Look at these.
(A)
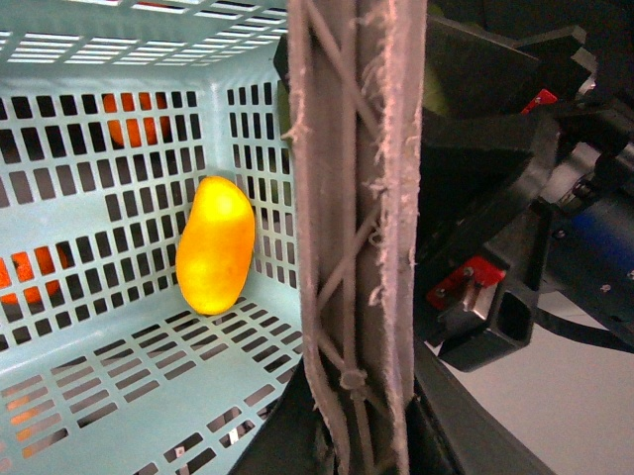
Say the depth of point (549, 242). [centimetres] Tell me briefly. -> Point (549, 242) sits about 12.5cm away.
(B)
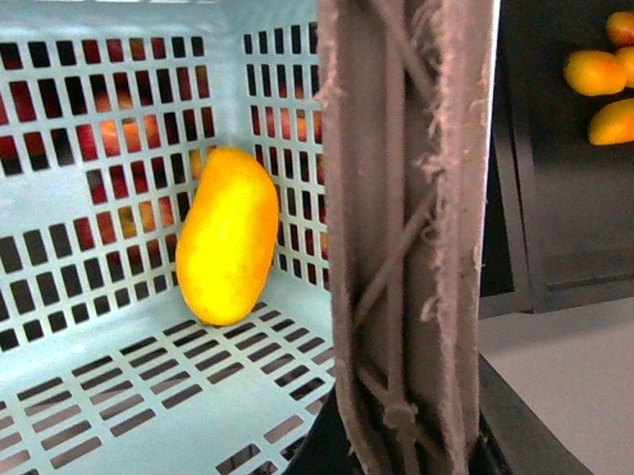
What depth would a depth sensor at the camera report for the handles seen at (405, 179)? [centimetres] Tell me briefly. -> Around 6.6cm.
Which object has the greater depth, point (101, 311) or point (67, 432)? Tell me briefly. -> point (101, 311)
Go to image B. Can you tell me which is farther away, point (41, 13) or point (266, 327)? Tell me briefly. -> I'd go with point (266, 327).
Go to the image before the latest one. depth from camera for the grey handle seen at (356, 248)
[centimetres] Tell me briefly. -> I'd estimate 6.6cm.
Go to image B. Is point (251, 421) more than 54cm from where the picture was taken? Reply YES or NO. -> NO.
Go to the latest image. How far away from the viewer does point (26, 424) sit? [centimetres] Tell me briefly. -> Around 27.7cm.
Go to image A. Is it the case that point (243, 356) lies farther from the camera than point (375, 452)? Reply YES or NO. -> YES.
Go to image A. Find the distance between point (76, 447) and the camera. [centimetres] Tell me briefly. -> It's about 23.7cm away.
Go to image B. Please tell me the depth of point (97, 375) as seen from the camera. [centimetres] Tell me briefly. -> Looks like 30.5cm.
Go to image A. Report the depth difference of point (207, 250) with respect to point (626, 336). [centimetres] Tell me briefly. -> Around 15.4cm deeper.
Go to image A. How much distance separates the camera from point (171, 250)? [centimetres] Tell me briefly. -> 35.7cm, roughly.
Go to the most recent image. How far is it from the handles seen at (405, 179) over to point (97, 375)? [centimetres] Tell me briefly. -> Around 28.9cm.
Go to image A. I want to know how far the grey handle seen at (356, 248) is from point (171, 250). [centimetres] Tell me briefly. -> 32.2cm or so.
